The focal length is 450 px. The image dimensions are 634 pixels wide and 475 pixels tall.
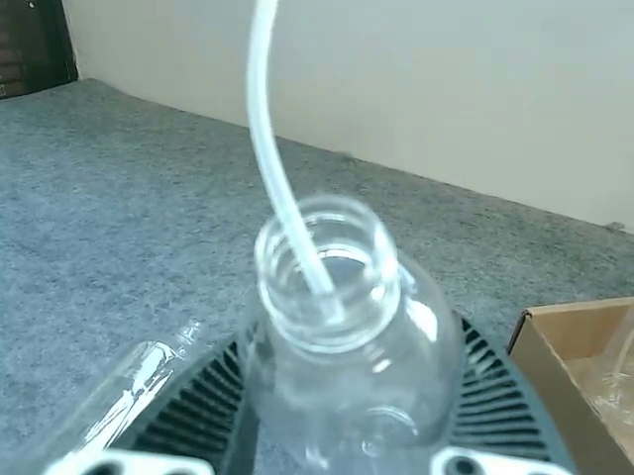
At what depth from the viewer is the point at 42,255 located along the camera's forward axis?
32.3cm

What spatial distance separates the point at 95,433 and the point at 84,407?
1.8cm

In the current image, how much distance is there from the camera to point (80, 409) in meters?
0.223

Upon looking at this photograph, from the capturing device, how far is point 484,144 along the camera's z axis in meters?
0.426

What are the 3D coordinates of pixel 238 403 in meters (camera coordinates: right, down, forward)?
(-0.019, 0.036, 0.096)

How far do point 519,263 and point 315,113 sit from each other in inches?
10.84

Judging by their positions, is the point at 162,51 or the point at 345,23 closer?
the point at 345,23

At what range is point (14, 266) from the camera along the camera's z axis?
310 millimetres

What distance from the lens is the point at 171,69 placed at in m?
0.577

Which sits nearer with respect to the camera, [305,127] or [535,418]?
[535,418]

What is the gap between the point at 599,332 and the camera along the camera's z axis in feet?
0.839

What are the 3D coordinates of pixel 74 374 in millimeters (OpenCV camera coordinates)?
(-135, 73, 239)

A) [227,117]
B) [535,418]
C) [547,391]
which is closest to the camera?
[535,418]

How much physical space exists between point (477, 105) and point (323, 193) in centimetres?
16.4

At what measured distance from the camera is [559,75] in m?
0.367

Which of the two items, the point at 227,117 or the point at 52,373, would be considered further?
the point at 227,117

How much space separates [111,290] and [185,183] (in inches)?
6.24

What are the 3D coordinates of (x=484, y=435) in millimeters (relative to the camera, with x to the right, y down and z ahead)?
(30, 38, 85)

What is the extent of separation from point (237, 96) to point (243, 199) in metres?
0.197

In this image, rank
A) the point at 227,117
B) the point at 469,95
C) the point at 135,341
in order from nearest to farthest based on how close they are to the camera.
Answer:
the point at 135,341 → the point at 469,95 → the point at 227,117

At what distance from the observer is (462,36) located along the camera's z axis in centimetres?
39.0

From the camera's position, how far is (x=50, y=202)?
0.384 m

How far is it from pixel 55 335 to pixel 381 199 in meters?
0.282
